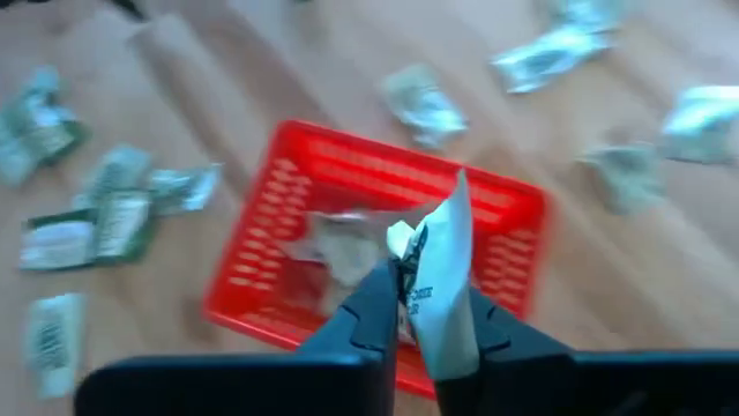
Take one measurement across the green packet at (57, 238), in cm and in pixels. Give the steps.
True size: about 3.9 cm
Edge pixels: (57, 214), (57, 269)
Size in pixels = 269 - 214 = 55 px
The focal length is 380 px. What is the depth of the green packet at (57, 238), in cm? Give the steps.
Depth = focal length * true size / size in pixels = 380 * 3.9 / 55 = 26.9 cm
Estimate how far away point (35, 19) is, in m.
0.309
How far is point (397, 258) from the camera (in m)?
0.101
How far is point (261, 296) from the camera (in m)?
0.228
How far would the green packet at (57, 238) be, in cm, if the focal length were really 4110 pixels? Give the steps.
Depth = focal length * true size / size in pixels = 4110 * 3.9 / 55 = 291.4 cm
